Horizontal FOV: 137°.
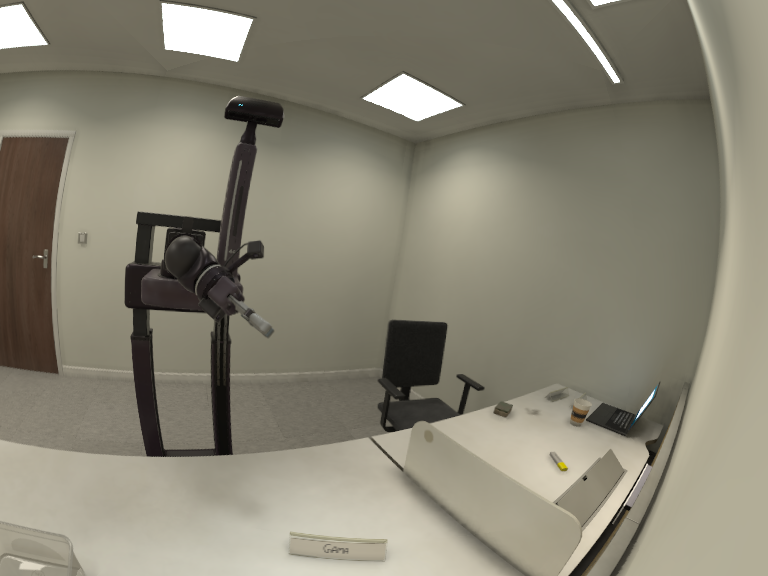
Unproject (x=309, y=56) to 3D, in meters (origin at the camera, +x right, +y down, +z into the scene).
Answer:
(-0.492, -1.528, 1.700)

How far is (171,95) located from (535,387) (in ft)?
11.68

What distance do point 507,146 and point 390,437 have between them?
7.350 feet

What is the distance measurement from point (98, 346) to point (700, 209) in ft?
13.95

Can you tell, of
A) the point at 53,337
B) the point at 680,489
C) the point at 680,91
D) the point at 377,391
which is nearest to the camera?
the point at 680,489

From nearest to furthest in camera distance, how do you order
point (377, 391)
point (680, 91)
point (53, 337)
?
point (680, 91)
point (53, 337)
point (377, 391)

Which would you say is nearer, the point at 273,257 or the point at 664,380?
the point at 664,380

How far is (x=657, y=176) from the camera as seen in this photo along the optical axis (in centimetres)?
128.6

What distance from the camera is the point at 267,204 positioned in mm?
2556

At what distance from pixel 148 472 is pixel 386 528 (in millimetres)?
609

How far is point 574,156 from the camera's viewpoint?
1.76 meters

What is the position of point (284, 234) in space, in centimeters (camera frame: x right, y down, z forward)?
(-86.8, -46.7, 268.8)

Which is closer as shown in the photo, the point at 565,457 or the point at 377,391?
the point at 565,457

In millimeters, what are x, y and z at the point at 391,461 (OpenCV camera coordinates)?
(23, 528, 880)

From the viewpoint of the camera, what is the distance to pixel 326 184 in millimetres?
2807

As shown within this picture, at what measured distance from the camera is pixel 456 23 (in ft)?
3.98

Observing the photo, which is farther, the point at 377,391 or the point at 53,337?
the point at 377,391

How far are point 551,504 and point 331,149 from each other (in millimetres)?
2972

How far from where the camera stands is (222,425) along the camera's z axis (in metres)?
1.23

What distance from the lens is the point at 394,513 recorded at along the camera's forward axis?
654 mm

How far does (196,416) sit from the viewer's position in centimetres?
196.6

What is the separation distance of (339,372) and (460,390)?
4.272 ft

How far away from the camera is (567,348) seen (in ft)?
5.81
